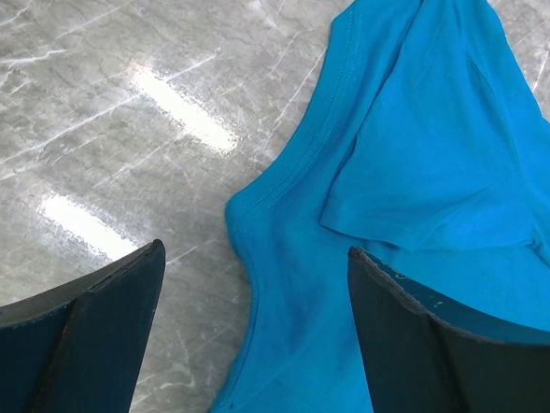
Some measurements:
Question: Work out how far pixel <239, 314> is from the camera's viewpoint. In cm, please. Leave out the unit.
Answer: 26.7

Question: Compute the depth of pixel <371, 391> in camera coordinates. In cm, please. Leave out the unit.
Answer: 11.6

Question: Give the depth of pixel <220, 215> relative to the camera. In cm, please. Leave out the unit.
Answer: 25.6

